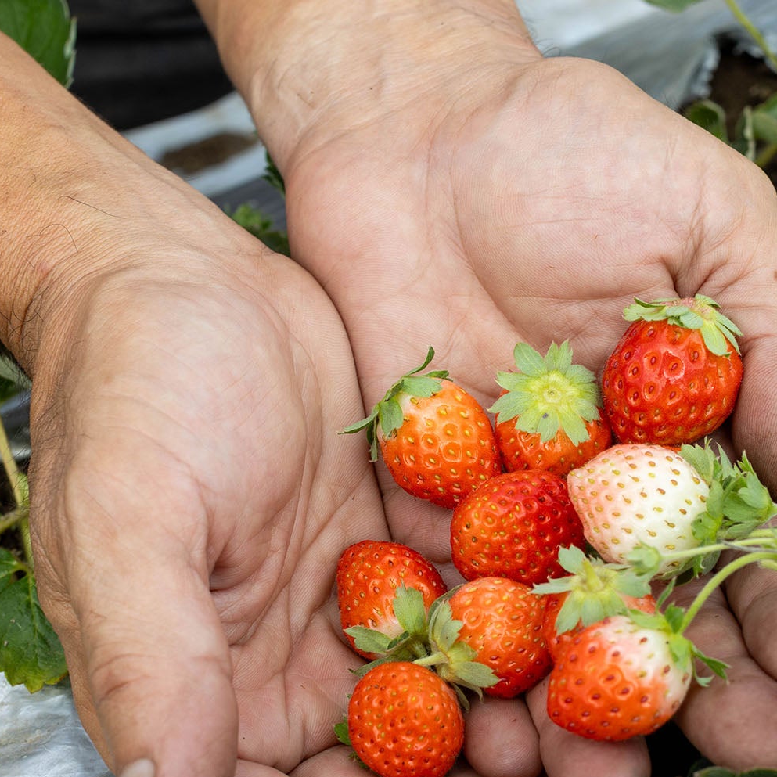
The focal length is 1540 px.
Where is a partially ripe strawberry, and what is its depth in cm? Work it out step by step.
Location: (432, 437)
Endpoints: (386, 392), (480, 483)
Size in pixels = √((480 − 386)² + (483 − 392)²) = 131 px
Physical size ≈ 2.9 cm
Depth = focal length × physical size ÷ size in pixels = 1540 × 2.9 ÷ 131 = 34.1 cm
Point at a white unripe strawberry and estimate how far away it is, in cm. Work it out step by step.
Location: (638, 500)
Endpoints: (570, 491), (705, 510)
Size in pixels = √((705 − 570)² + (510 − 491)²) = 136 px
Physical size ≈ 2.7 cm
Depth = focal length × physical size ÷ size in pixels = 1540 × 2.7 ÷ 136 = 30.6 cm
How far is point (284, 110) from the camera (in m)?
0.441
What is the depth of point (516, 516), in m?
0.321
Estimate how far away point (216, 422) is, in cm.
30.7
